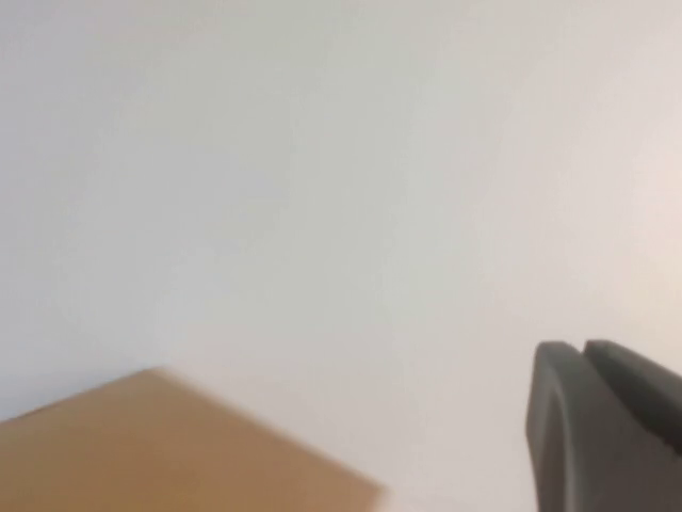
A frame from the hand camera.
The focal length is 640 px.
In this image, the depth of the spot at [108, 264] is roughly 21 inches.
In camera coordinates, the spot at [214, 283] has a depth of 21 inches.
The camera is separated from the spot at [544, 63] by 19 inches.
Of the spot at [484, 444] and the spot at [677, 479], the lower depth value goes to the spot at [677, 479].
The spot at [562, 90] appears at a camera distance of 19 inches.
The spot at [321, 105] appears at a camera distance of 20 inches.
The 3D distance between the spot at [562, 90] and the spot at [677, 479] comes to 18 inches.
